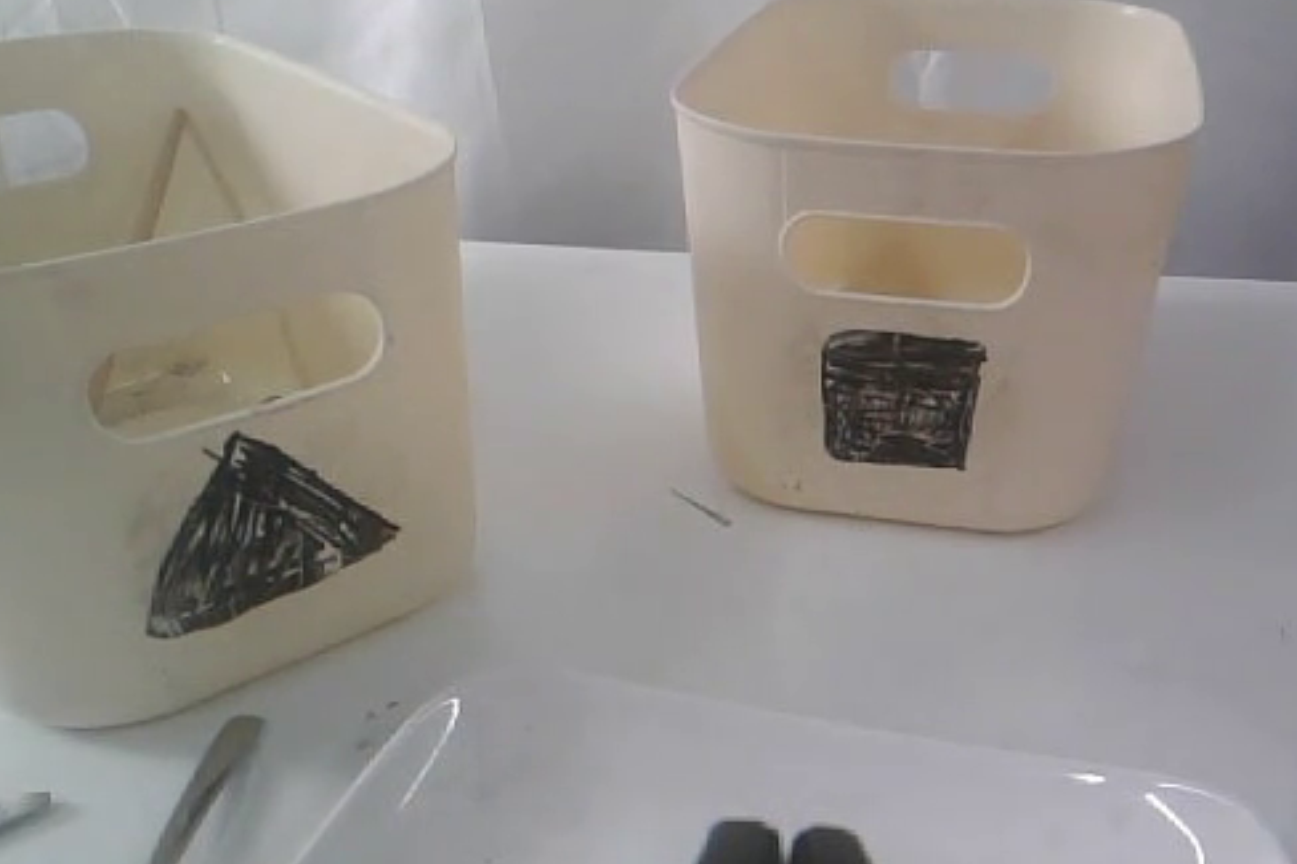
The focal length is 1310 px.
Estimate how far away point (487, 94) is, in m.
0.777
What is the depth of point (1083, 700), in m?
0.441
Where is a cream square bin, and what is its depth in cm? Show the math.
Location: (902, 402)
Opposite edges: (693, 256), (1158, 266)
Span in the image = √((1158 - 693)² + (266 - 256)²) = 465 px
Real span ≈ 16.7 cm
Depth = focal length · real span / span in the image = 1310 · 16.7 / 465 = 47.0 cm
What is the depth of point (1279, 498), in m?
0.553
